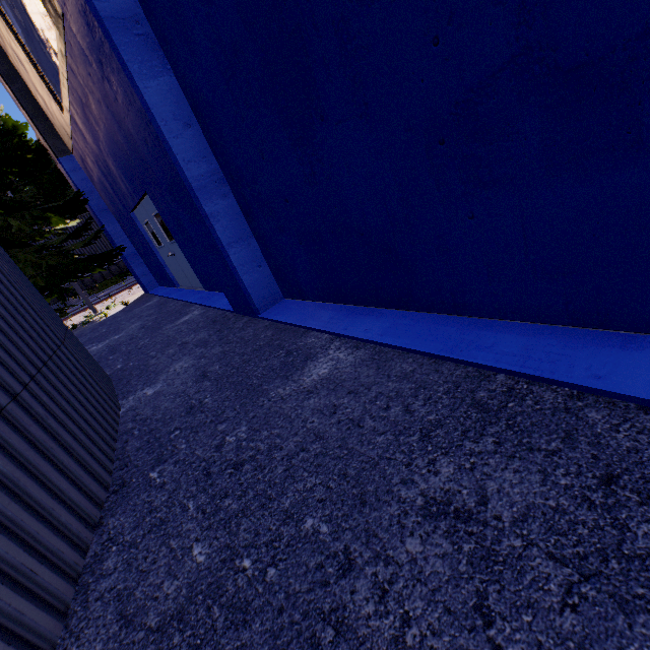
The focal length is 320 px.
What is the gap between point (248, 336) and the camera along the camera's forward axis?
430 cm

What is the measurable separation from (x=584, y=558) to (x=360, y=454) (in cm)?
104

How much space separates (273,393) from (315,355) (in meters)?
0.55

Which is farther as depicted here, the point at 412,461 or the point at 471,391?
the point at 471,391

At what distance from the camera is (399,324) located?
9.62 ft

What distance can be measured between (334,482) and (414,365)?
1.05 metres

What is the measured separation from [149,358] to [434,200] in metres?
4.82

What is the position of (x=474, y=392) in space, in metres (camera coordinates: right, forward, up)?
(0.91, 1.97, -0.41)

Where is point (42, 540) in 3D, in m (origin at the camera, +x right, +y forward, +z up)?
(-1.59, 1.82, -1.21)

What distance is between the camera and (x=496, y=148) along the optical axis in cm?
181

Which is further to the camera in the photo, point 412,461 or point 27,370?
point 27,370

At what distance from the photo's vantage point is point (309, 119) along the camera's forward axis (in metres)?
2.67

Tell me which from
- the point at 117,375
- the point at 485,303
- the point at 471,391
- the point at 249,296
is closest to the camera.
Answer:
the point at 471,391

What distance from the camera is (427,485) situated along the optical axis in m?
1.58

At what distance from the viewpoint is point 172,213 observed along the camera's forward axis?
6.67 m

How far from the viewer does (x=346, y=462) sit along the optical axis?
1886mm

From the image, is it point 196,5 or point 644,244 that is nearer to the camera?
point 644,244

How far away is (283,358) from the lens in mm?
3357

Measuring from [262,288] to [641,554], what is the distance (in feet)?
14.2

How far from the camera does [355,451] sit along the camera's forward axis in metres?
1.93

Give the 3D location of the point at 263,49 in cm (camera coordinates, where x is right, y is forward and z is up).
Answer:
(-49, 262, 222)

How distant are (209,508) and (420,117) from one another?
108 inches

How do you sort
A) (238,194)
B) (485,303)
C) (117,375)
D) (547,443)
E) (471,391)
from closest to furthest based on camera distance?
(547,443) < (471,391) < (485,303) < (238,194) < (117,375)
